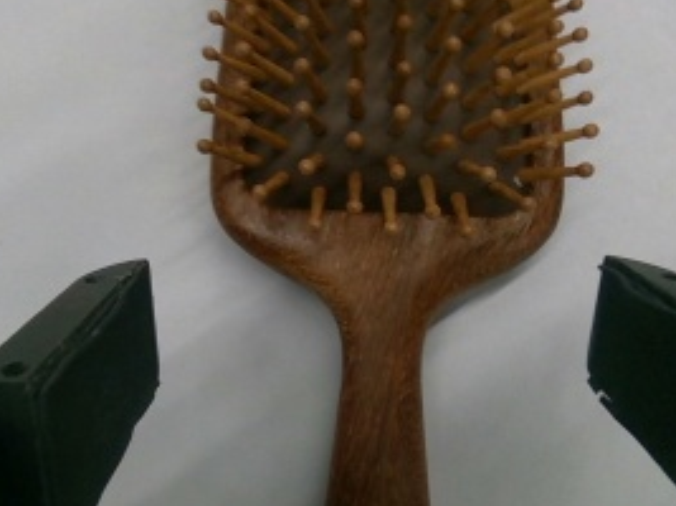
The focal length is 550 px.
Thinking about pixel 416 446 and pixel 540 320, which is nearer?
pixel 416 446

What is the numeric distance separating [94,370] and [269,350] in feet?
0.199

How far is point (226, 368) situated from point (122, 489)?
35 mm

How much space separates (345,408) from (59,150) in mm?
100

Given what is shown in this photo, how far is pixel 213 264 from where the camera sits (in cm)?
13.6

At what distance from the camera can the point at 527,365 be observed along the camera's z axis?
5.16 inches

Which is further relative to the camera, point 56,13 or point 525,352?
point 56,13

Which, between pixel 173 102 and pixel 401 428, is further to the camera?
pixel 173 102

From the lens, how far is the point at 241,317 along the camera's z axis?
0.132 meters

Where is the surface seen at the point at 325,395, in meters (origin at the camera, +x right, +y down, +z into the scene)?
(-0.003, 0.033, 0.128)

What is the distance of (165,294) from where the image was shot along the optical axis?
133 millimetres

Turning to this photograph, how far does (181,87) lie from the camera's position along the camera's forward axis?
14.8 cm

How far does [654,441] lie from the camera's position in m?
0.083

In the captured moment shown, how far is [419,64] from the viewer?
118mm

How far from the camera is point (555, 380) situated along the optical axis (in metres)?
0.130

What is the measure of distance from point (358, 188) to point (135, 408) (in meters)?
0.064

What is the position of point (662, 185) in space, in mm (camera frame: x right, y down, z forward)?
(83, -17, 144)
